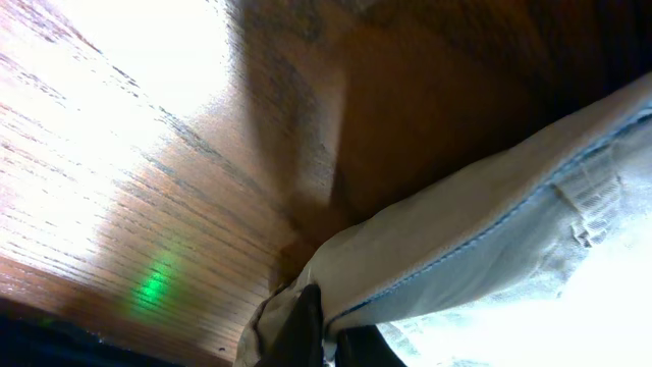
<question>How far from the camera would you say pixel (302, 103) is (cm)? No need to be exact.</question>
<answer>8 centimetres</answer>
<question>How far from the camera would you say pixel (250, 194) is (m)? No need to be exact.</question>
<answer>0.10 metres</answer>
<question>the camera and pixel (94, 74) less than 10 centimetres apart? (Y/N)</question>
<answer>Y</answer>
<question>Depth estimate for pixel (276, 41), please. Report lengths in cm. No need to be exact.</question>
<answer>7 centimetres</answer>
